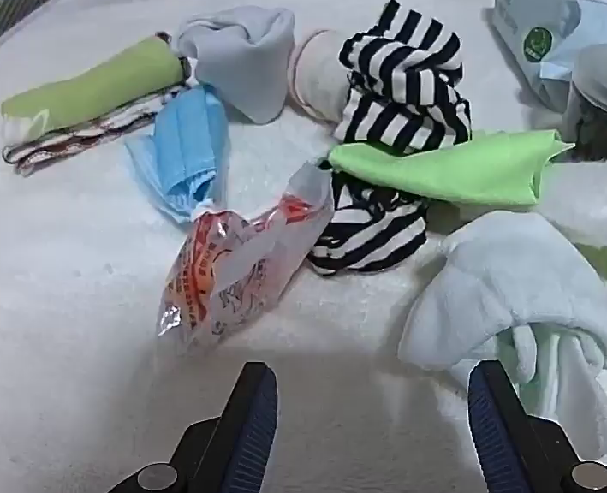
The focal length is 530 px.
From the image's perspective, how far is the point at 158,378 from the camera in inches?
6.71

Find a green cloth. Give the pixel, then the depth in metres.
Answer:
(449, 165), 0.177 metres

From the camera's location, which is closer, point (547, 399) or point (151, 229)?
point (547, 399)

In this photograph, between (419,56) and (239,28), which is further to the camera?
(239,28)

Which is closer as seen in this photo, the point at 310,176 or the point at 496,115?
the point at 310,176

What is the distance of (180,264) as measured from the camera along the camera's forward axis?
17.7cm

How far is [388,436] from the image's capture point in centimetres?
15.2

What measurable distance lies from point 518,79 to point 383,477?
0.871ft

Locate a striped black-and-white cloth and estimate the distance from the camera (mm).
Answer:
[401, 103], 196 mm

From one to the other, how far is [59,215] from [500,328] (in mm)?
200

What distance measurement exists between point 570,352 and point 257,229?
0.311 ft

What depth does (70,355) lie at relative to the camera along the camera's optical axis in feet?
0.583

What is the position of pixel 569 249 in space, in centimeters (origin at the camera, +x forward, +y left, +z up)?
(14.3, -7.9, -0.1)

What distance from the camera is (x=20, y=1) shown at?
469mm

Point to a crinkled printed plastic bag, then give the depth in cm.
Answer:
(234, 265), 14.6 cm

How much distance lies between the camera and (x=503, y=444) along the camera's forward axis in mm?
88

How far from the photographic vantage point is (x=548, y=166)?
0.166 metres

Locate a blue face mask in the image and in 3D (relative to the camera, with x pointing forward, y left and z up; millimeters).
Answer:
(192,154), at (202, 44, 36)

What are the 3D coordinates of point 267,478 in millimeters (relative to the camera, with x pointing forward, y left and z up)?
(144, 12, -68)

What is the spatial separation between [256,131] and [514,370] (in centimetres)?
18.7

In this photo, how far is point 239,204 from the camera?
0.230 meters
